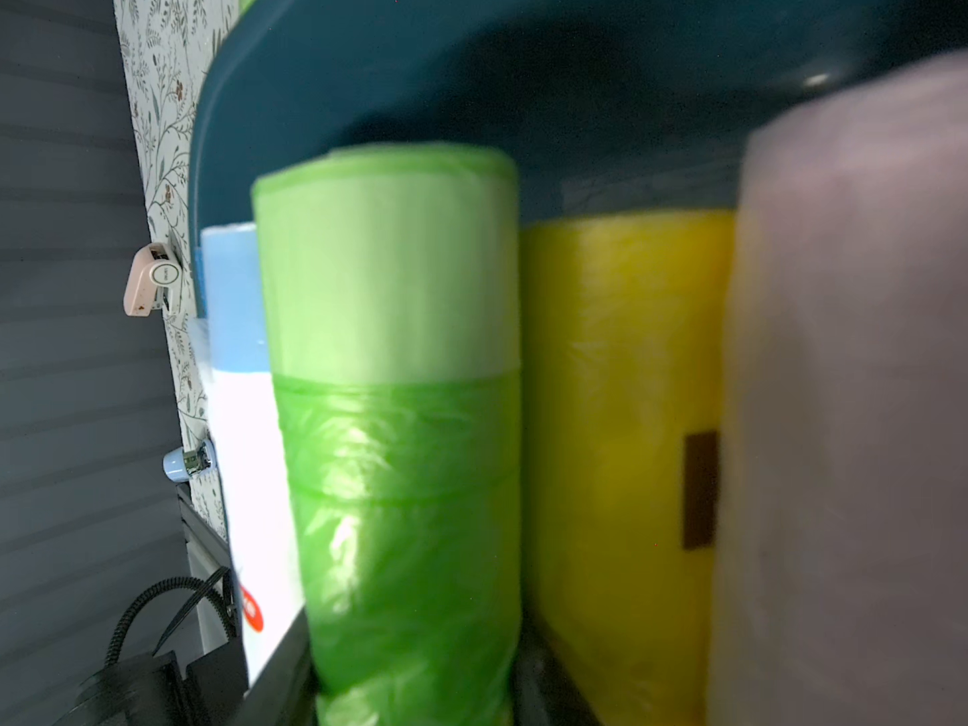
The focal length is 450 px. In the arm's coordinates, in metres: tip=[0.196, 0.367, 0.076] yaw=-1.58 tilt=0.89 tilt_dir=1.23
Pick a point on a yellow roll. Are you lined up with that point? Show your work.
Yellow roll: pixel (616, 404)
Spot straight below the gripper: (468, 594)
Offset right in the image: about 0.030 m
Offset up in the image: about 0.048 m
Image right, in the arm's axes = (cos(yaw), sin(yaw)) = (cos(-1.58), sin(-1.58)) = (-0.009, -1.000)
Image up, in the arm's axes = (-sin(yaw), cos(yaw)) = (1.000, -0.009)
Move = offset right * image right + offset up * image up = 0.030 * (-0.009, -1.000) + 0.048 * (1.000, -0.009) = (0.048, -0.030) m
Goal = tip + move = (0.196, 0.367) + (0.048, -0.030) = (0.244, 0.337) m
Distance to move = sqrt(0.048^2 + (-0.030)^2) = 0.057 m
Lined up (within 0.02 m)? 0.057 >= 0.02, so no
